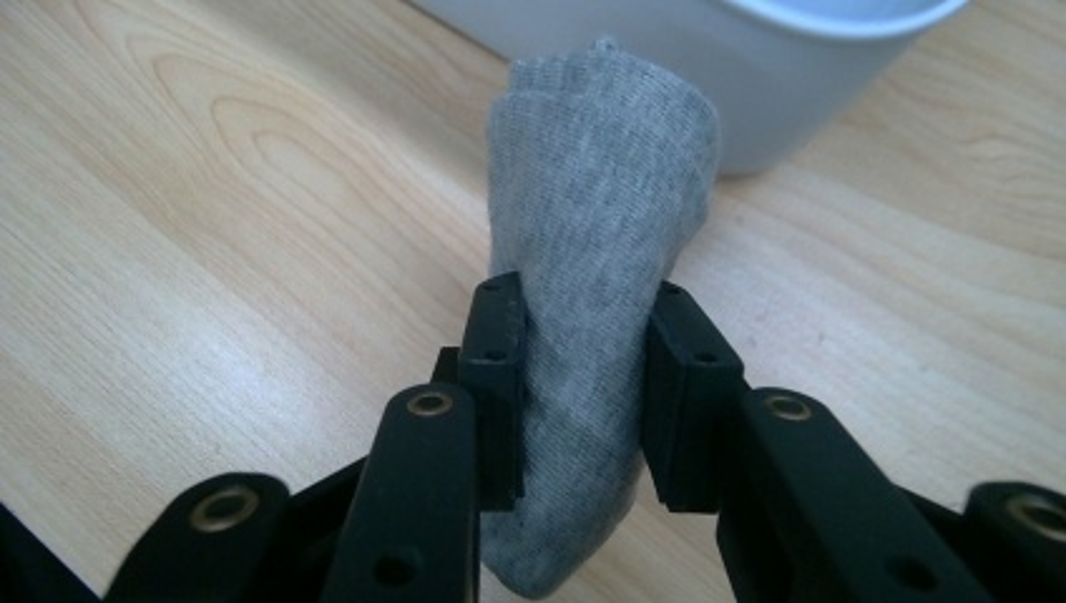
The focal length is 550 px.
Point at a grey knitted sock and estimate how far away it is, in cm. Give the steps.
Position in the image: (602, 124)
Edges: (596, 547), (603, 44)
Apparent size = sqrt((603 - 596)^2 + (547 - 44)^2) = 503 px
Real size ≈ 7.9 cm
Distance = focal length * real size / apparent size = 550 * 7.9 / 503 = 8.6 cm
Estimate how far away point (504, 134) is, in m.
0.091
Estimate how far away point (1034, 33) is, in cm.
19.5
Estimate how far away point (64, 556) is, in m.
0.164
